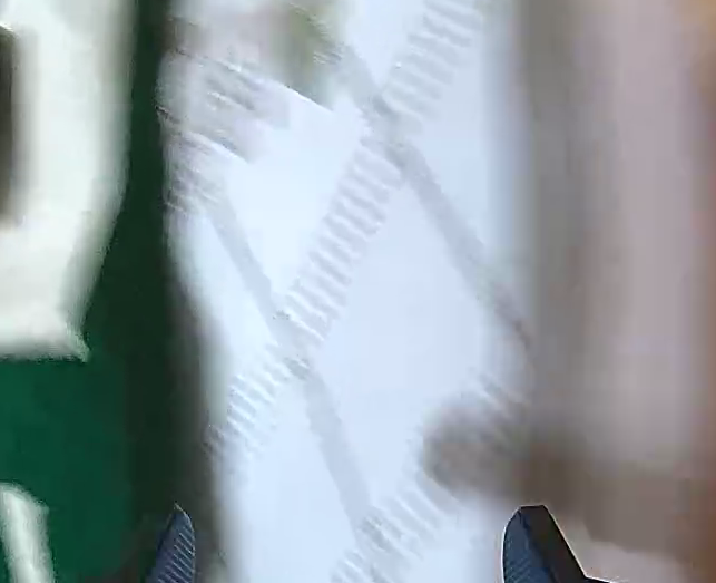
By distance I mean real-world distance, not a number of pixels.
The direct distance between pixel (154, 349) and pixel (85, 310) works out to 2.6 centimetres.
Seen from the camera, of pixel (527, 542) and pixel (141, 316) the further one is pixel (141, 316).
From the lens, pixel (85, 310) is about 21.0 centimetres away.
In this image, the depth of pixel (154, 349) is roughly 21.4 centimetres.
